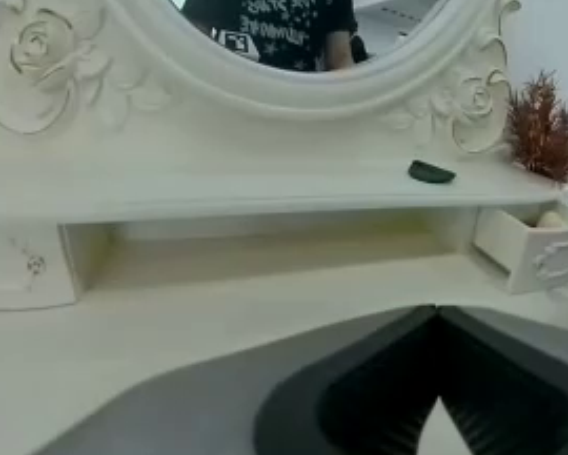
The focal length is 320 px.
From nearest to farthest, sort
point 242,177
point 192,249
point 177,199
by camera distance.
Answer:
1. point 177,199
2. point 242,177
3. point 192,249

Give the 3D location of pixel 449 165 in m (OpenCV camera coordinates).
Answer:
(0.220, -0.080, 0.389)

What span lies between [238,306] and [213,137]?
0.548ft

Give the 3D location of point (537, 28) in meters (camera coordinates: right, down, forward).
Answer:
(0.383, -0.316, 0.326)

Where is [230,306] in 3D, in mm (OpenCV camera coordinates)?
(-47, 68, 300)

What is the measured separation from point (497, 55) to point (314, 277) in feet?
1.29

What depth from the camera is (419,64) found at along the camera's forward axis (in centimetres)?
32.1

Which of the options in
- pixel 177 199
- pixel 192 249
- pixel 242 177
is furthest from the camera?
pixel 192 249

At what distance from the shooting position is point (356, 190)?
0.997ft

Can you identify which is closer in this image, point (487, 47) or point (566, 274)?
point (566, 274)

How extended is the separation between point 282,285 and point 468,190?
0.22 metres

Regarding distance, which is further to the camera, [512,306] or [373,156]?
[373,156]

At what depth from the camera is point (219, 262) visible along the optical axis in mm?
358

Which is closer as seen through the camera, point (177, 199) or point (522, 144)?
point (177, 199)

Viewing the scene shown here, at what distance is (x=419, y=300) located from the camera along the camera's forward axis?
296 millimetres

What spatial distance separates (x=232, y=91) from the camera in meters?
0.32

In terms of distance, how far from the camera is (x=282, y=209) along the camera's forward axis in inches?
10.91

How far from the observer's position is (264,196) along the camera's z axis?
0.28m

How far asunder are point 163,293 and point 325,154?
21.8 centimetres

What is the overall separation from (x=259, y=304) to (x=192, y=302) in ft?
0.19

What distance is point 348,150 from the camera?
37.3 cm

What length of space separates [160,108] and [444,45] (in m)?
0.33

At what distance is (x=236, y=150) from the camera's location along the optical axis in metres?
0.35
